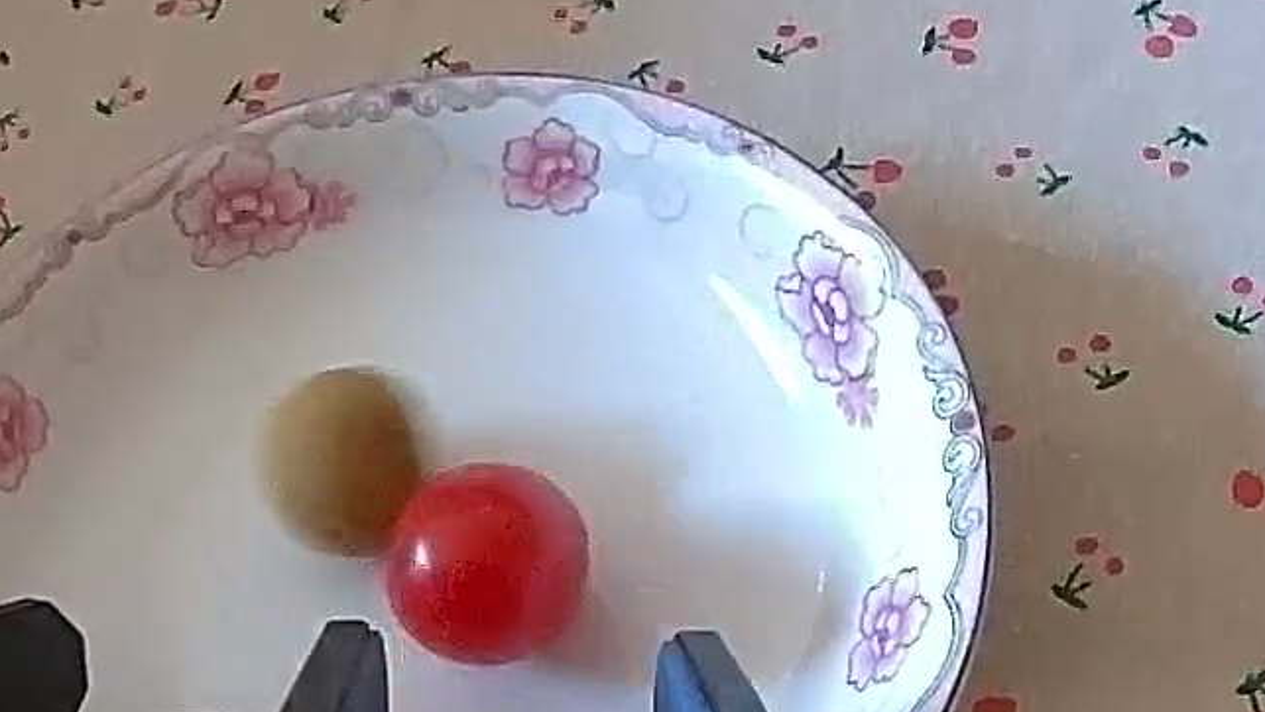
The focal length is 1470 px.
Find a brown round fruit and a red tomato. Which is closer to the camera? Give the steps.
Brown round fruit: at (341, 451), depth ≈ 23.3 cm
Red tomato: at (482, 575), depth ≈ 20.9 cm
Depths: 20.9 < 23.3
Closer: red tomato
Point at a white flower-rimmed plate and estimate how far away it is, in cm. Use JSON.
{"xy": [614, 292], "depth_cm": 26.1}
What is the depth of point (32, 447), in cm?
25.9
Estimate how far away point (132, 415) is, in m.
0.266
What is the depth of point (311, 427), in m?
0.236
